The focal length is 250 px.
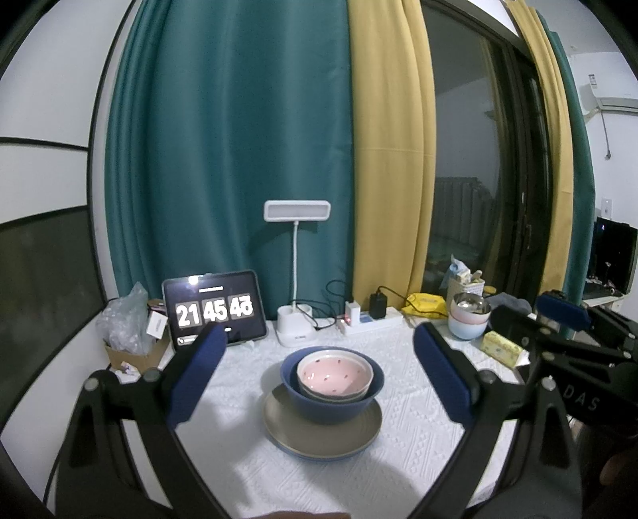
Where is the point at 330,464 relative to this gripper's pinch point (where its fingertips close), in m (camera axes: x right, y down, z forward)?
(0.020, 0.266, 0.131)

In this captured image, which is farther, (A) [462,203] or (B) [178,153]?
(A) [462,203]

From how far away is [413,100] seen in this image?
1.617 ft

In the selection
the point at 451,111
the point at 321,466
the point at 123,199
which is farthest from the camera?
the point at 451,111

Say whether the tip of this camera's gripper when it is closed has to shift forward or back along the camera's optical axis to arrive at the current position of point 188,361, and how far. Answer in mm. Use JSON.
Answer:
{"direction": "back", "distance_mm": 52}

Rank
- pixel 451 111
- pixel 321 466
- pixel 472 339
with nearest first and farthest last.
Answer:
pixel 321 466, pixel 472 339, pixel 451 111

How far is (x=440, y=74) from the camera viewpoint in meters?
0.95

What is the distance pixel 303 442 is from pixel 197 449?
0.17 metres

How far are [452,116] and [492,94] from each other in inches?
14.90

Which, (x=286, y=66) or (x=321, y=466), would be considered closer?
(x=321, y=466)

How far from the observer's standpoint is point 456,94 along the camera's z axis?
1.00 metres

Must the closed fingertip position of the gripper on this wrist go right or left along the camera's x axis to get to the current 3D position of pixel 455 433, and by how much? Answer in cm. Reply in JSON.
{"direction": "right", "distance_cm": 23.4}

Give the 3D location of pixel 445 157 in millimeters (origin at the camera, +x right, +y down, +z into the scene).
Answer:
(702, -544, 1125)

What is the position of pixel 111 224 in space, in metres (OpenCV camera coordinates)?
(-0.484, -0.077, 0.424)

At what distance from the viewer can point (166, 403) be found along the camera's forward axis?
0.06 metres

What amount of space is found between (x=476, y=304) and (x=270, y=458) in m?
0.61

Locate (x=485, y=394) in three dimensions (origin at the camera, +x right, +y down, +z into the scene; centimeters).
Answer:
(5.7, 4.6, 5.8)

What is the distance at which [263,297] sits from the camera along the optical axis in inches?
26.20

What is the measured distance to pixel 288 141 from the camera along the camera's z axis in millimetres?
535

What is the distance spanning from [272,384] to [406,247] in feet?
1.61

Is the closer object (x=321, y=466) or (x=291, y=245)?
(x=321, y=466)

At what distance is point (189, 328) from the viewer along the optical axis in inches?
19.63

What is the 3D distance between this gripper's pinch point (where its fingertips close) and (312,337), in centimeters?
50.5

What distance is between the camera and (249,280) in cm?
60.5

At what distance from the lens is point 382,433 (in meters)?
0.32

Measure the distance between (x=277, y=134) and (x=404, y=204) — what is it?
36.5cm

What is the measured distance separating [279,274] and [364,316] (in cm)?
26.6
